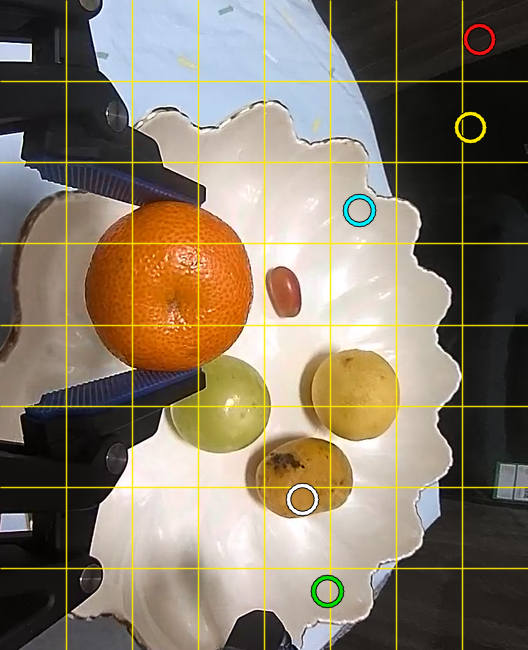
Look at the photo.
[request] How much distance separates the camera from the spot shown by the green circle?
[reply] 213 millimeters
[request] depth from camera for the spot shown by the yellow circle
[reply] 460 millimeters
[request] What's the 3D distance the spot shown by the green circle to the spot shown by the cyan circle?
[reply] 234 millimeters
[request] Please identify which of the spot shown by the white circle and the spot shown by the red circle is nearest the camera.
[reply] the spot shown by the white circle
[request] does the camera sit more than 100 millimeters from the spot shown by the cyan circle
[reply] yes
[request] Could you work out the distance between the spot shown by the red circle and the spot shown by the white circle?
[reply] 616 millimeters
